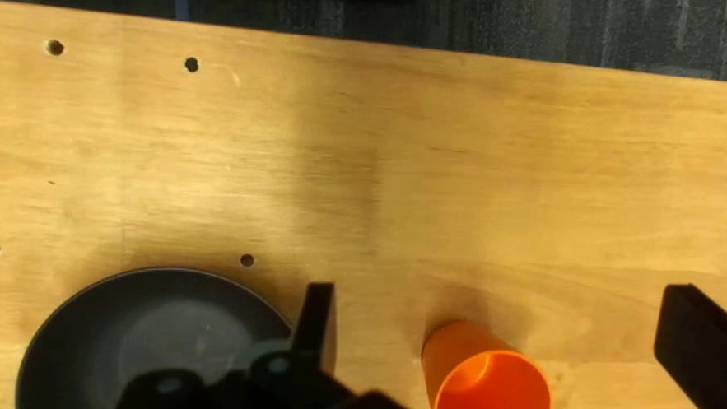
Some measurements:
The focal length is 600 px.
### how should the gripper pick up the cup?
grip it gently by its sides so it doesn't get squashed or slip.

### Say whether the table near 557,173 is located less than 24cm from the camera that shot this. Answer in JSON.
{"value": false}

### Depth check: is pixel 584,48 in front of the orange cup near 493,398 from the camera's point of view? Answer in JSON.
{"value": false}

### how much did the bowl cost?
can't tell from the photo

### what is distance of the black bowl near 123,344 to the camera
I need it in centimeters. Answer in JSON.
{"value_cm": 41.4}

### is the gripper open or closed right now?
it's open

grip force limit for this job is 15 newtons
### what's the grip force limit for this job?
15 newtons

